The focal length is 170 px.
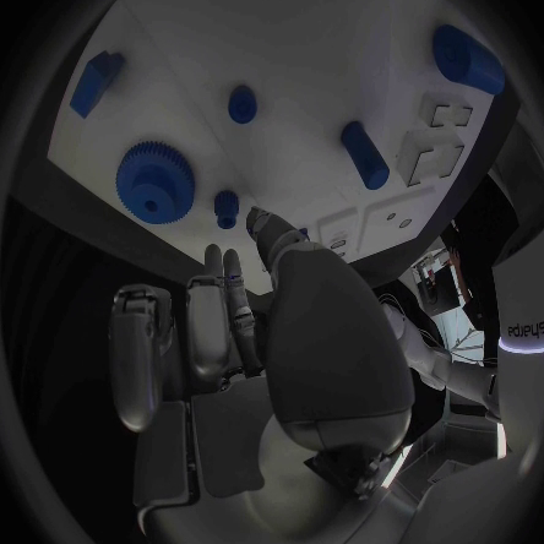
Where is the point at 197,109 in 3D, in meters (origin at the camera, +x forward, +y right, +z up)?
(0.072, -0.043, 0.076)

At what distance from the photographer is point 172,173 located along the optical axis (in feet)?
0.305

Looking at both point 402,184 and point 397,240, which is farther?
point 397,240

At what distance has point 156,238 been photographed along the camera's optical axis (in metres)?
0.162

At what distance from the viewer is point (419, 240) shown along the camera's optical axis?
0.993ft

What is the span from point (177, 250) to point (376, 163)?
216mm

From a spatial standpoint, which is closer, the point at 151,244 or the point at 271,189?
the point at 271,189

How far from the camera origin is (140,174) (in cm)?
8.2

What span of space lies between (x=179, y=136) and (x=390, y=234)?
0.306 m

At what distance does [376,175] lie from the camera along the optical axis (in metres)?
0.074

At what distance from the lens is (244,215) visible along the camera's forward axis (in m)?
0.160

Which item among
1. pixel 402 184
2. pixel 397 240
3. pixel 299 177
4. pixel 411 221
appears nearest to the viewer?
pixel 299 177

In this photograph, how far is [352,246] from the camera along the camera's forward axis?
257 mm

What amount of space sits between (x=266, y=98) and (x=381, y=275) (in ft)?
1.853

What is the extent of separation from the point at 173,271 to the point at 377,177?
265 mm

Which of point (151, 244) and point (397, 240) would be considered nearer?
point (151, 244)

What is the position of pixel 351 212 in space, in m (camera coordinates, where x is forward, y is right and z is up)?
(0.179, 0.095, 0.058)

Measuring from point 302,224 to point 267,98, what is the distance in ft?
0.436

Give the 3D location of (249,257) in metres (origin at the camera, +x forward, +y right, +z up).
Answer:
(0.232, -0.032, 0.016)

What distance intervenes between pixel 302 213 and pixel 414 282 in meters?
1.742

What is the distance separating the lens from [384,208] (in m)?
0.174

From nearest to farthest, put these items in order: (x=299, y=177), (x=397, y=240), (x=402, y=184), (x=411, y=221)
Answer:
(x=299, y=177)
(x=402, y=184)
(x=411, y=221)
(x=397, y=240)

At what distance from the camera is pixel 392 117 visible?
0.287 feet
